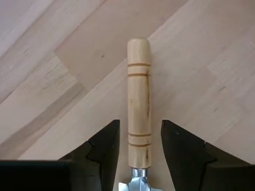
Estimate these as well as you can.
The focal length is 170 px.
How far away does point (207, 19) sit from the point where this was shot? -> Approximately 0.134 metres
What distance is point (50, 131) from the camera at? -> Approximately 0.144 metres
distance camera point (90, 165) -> Approximately 0.047 metres
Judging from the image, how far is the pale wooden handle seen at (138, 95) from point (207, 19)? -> Approximately 0.081 metres
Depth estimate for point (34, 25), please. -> Approximately 0.148 metres
